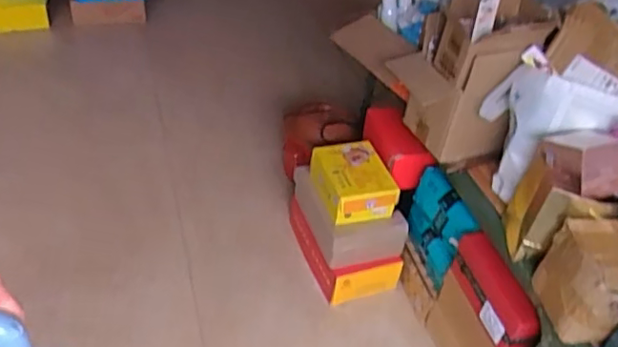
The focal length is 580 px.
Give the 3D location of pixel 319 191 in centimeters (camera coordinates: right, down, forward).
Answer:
(2.6, 4.2, 139.8)

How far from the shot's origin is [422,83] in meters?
1.21

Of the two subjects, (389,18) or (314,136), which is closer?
(389,18)

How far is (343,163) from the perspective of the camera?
141.3 cm

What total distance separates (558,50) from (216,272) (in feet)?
3.43

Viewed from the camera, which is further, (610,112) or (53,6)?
(53,6)

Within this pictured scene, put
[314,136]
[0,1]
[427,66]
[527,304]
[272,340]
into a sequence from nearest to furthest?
[527,304]
[427,66]
[272,340]
[314,136]
[0,1]

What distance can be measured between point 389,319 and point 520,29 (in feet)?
2.43

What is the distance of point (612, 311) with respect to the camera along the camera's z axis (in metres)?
0.88

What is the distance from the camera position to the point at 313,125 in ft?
5.40

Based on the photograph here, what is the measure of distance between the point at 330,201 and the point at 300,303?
10.73 inches

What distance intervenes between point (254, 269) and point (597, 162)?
3.089 feet

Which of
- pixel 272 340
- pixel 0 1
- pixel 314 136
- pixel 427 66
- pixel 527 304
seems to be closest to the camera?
pixel 527 304

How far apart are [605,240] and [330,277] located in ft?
2.13

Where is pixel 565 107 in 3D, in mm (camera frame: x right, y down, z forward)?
(464, -120, 1058)

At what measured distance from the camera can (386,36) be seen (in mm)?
1357

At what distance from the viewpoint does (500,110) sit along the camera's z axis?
1.18m

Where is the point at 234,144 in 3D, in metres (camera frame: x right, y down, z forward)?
(-0.242, -0.094, 1.889)

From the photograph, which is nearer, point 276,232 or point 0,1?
point 276,232

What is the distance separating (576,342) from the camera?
0.94 m

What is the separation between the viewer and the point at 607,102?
1047 mm

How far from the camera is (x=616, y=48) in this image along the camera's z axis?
3.429 feet

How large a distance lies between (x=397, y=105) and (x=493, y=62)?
1.331 feet
